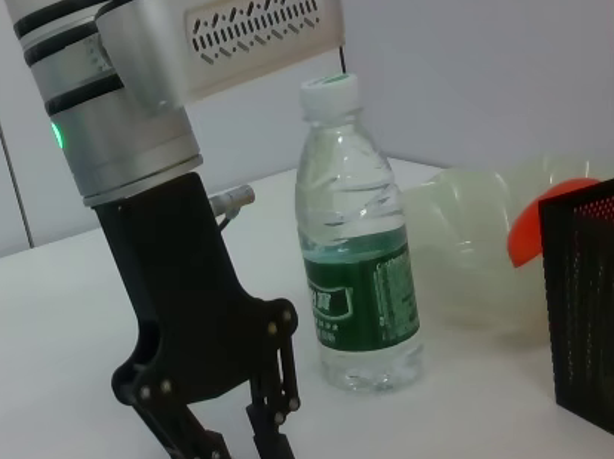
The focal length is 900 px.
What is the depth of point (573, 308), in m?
0.438
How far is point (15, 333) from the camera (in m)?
0.730
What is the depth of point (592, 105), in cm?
72.2
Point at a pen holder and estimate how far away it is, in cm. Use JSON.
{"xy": [599, 256], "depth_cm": 41.0}
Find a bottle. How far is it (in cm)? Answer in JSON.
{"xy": [352, 233], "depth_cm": 49.3}
